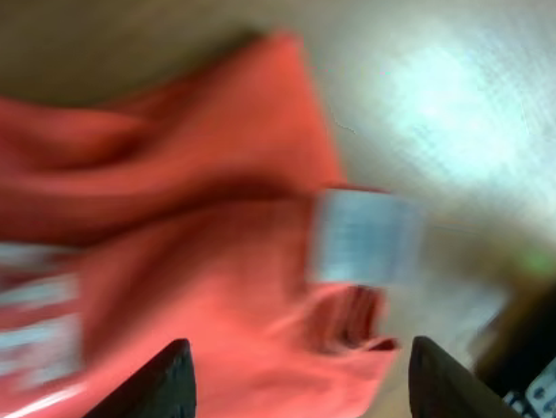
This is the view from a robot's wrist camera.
how should the end effector move to reach the cloth located at (172, 179), relative to itself
Use millimetres.

left: 54, up: 2, forward: 97

